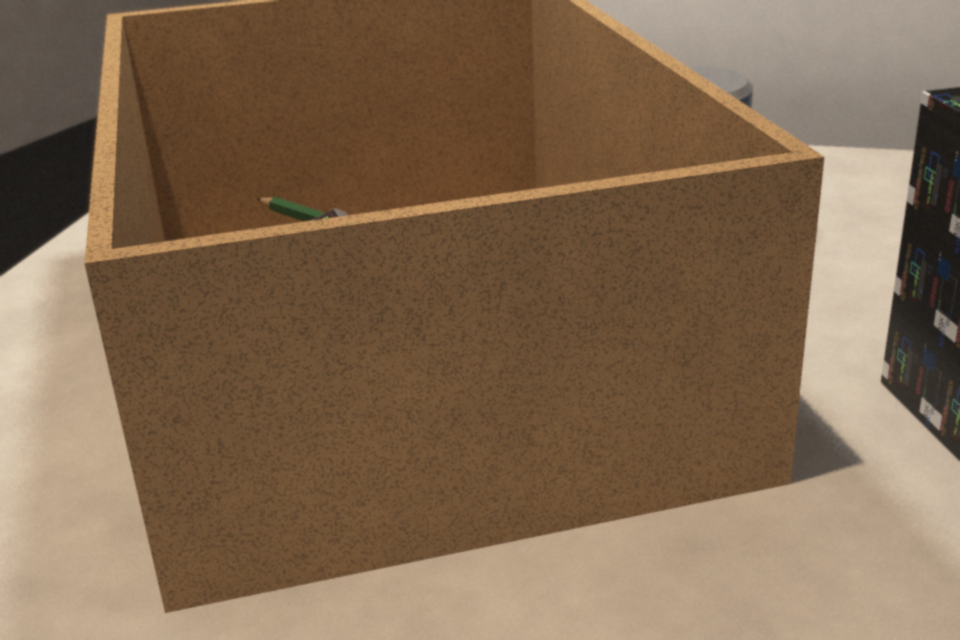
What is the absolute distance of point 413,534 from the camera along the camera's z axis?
20.51 inches

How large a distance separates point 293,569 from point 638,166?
31.0 centimetres

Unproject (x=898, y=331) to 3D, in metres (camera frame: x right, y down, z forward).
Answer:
(0.223, 0.006, 0.616)

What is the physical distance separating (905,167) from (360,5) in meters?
0.45

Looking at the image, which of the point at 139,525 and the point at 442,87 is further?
the point at 442,87

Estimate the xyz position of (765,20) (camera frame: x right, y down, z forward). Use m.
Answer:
(0.258, -0.270, 1.043)

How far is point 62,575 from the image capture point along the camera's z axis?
0.53m

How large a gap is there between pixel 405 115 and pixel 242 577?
1.399 feet

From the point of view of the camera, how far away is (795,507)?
0.55 meters

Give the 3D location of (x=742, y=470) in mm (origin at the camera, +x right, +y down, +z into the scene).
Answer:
(126, 72, 554)

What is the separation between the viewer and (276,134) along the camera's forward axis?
2.698ft

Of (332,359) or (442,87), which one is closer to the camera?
(332,359)

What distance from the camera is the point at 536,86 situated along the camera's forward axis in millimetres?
849

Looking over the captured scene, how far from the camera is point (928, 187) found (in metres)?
0.57

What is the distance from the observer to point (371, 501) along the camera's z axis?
50.7 centimetres

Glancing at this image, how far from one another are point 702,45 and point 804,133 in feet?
0.42

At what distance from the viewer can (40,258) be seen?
2.751 ft

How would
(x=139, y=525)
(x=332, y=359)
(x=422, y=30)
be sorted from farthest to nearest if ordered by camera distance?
(x=422, y=30) > (x=139, y=525) > (x=332, y=359)

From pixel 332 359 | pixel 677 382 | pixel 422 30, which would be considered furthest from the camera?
pixel 422 30

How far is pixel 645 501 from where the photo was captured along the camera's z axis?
0.55m

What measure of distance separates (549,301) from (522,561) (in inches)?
4.93

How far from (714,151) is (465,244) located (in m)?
0.17

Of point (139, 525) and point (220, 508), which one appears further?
point (139, 525)
